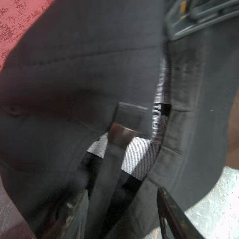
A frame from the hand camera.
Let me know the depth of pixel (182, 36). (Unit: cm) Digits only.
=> 7.5
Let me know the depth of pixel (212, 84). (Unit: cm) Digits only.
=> 11.3
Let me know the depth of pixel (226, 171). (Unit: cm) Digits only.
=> 29.3
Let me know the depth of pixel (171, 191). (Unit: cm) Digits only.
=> 12.6
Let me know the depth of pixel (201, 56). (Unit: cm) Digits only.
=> 9.4
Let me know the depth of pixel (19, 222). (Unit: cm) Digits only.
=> 33.1
